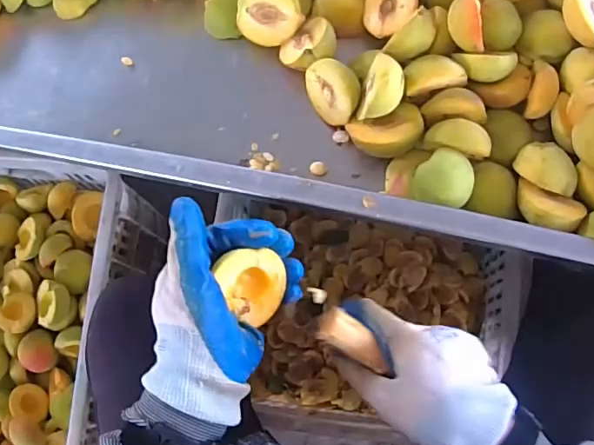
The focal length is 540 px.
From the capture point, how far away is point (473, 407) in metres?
0.312

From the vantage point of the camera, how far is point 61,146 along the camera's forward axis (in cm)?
47.9

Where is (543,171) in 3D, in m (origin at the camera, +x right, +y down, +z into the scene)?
(0.204, -0.041, 0.408)

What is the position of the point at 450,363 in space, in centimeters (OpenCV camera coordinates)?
(10.0, 9.0, 32.7)

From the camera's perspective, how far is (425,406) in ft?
1.053

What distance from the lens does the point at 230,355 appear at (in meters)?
0.337

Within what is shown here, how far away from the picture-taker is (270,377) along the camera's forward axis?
661mm

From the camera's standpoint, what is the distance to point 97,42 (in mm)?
555

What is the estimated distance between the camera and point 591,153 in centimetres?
39.6

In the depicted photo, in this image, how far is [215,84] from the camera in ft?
1.683

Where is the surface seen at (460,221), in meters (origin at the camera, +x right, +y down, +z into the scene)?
(0.125, -0.001, 0.396)

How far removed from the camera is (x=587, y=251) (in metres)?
0.386
